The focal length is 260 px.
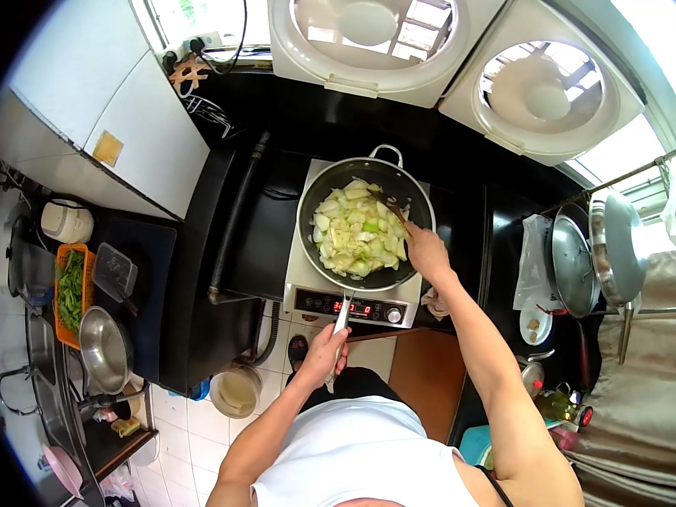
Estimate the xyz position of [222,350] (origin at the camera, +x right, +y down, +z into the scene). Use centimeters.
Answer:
(-57.5, 46.3, 111.5)

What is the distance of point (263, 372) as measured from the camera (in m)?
1.305

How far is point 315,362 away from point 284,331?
984 millimetres

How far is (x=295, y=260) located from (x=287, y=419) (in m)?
0.381

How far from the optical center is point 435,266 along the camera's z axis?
45.1 cm

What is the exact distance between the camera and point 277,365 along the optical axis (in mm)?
1306

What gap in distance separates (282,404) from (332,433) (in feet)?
0.348

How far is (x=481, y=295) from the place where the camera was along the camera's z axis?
2.145ft

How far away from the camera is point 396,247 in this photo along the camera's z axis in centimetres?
64.6

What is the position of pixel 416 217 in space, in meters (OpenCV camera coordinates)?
(0.205, -0.096, 0.658)

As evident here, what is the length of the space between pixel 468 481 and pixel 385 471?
9.2 centimetres

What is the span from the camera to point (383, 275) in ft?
2.120

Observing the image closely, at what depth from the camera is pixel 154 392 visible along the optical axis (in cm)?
120.3

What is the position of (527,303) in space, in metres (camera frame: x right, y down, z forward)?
(0.565, 0.147, 0.620)

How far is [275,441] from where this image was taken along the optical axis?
34.8cm

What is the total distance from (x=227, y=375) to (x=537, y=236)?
1461mm

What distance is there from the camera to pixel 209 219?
0.617 metres

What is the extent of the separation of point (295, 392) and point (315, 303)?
275 mm
